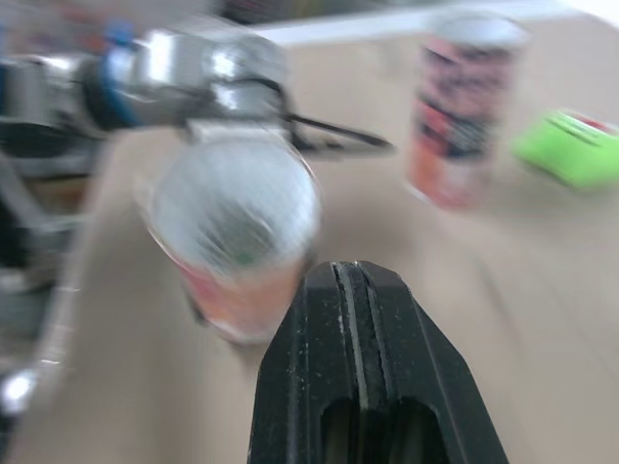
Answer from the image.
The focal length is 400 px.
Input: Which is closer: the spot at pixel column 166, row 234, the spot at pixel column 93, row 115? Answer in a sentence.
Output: Between the spot at pixel column 166, row 234 and the spot at pixel column 93, row 115, the one more in the foreground is the spot at pixel column 166, row 234.
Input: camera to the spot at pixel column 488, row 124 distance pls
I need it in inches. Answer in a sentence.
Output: The depth of the spot at pixel column 488, row 124 is 11.9 inches.
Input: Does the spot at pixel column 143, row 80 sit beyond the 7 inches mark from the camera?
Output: Yes.
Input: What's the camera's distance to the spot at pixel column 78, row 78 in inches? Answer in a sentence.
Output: The distance from the camera to the spot at pixel column 78, row 78 is 12.4 inches.
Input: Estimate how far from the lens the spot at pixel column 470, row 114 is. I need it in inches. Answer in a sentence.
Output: The camera is separated from the spot at pixel column 470, row 114 by 11.5 inches.
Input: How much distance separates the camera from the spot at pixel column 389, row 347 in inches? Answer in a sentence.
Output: The depth at the spot at pixel column 389, row 347 is 2.5 inches.
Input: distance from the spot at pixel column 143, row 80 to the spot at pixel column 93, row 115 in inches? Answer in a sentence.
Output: The spot at pixel column 93, row 115 lies at a distance from the spot at pixel column 143, row 80 of about 2.3 inches.
